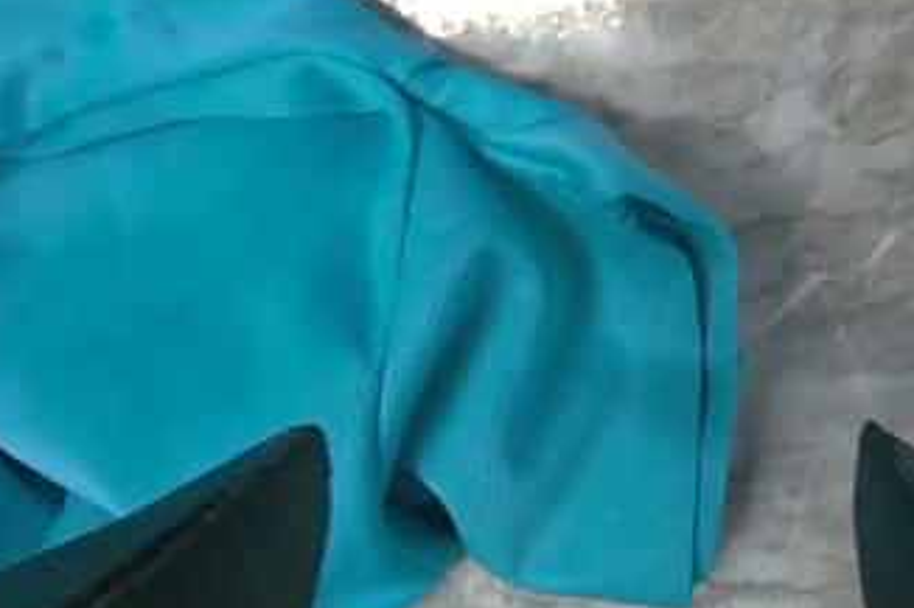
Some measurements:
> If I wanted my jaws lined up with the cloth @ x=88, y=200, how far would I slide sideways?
106 millimetres left.
